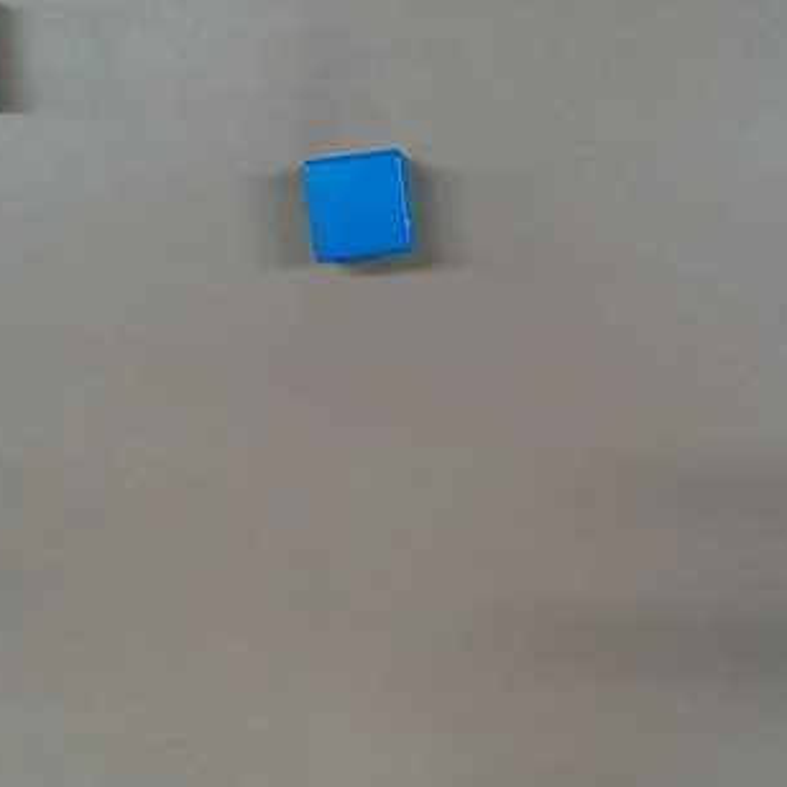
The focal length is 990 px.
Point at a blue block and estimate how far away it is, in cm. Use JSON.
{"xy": [353, 190], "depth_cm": 49.2}
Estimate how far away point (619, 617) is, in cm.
61.5
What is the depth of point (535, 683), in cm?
63.1
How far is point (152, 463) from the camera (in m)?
0.589
